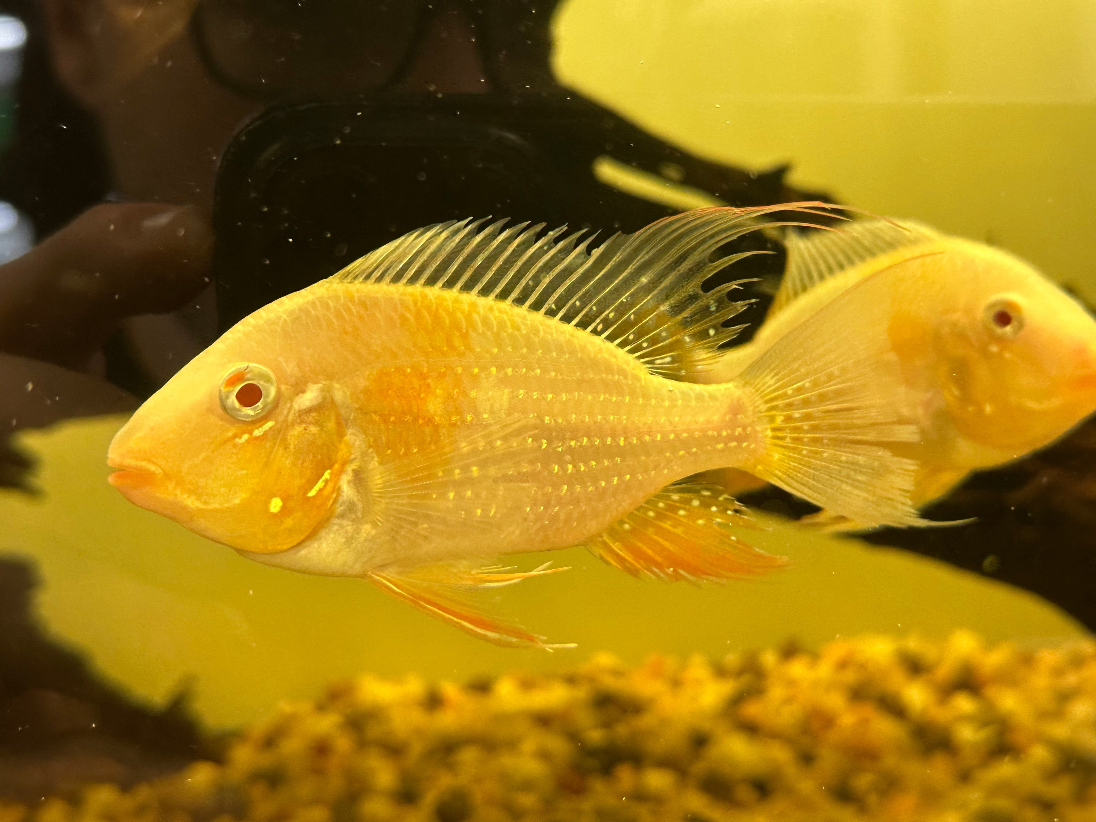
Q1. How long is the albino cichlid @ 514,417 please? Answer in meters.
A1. 0.115 meters.

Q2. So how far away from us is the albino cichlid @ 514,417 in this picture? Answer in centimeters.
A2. 12.8 centimeters.

